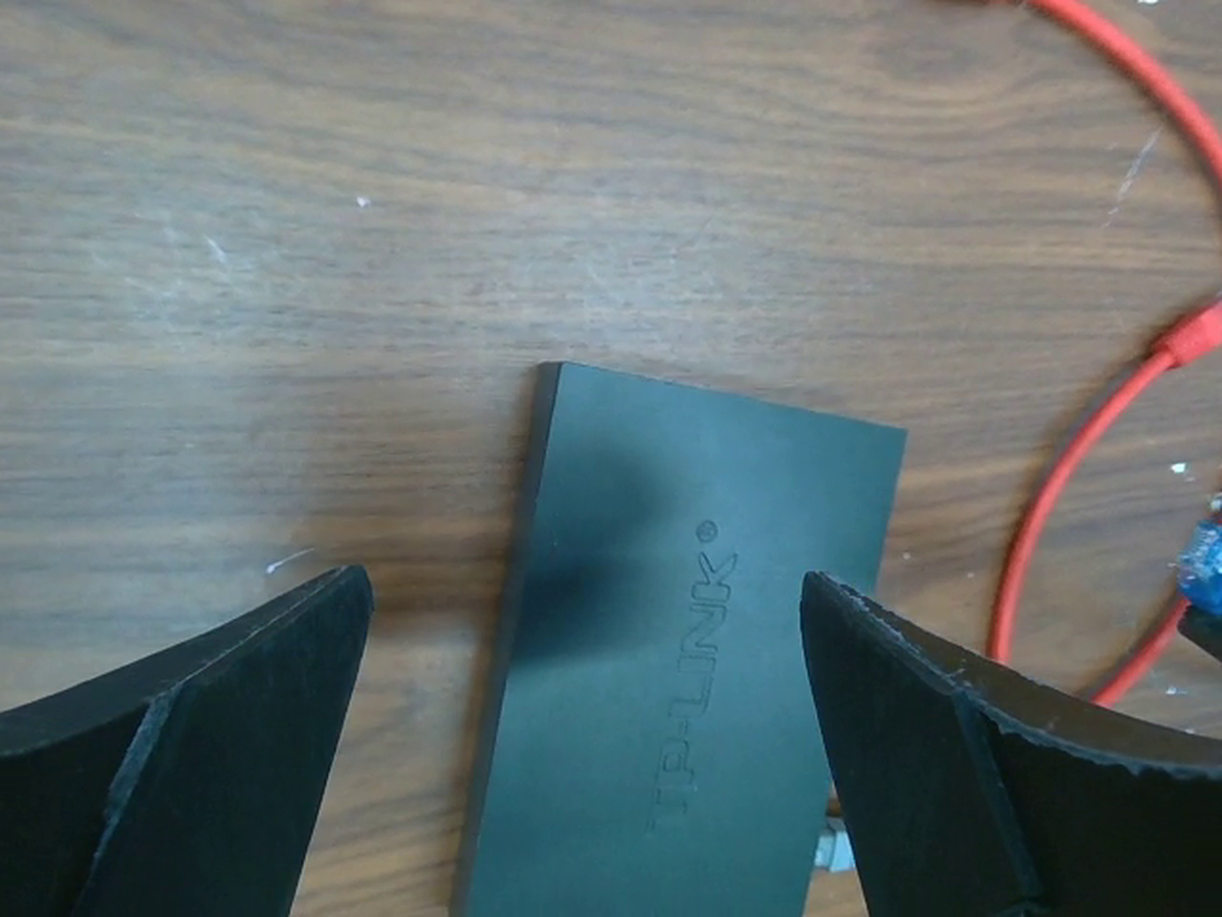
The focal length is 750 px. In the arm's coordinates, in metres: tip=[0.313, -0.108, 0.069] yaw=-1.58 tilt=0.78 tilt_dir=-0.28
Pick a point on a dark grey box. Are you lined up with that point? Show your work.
Dark grey box: at (652, 778)
Going straight down, the gripper lands at: (551, 553)
Offset right in the picture: about 0.027 m
Offset up in the picture: about -0.063 m
Picture right, in the arm's axes = (cos(yaw), sin(yaw)) = (cos(-1.58), sin(-1.58)) = (-0.009, -1.000)
Picture up, in the arm's axes = (-sin(yaw), cos(yaw)) = (1.000, -0.009)
Move = offset right * picture right + offset up * picture up = 0.027 * (-0.009, -1.000) + (-0.063) * (1.000, -0.009) = (-0.063, -0.026) m
Target = tip + move = (0.313, -0.108) + (-0.063, -0.026) = (0.250, -0.134) m
Length of the move = sqrt((-0.063)^2 + (-0.026)^2) = 0.068 m
Lined up (within 0.02 m)? 0.068 >= 0.02, so no
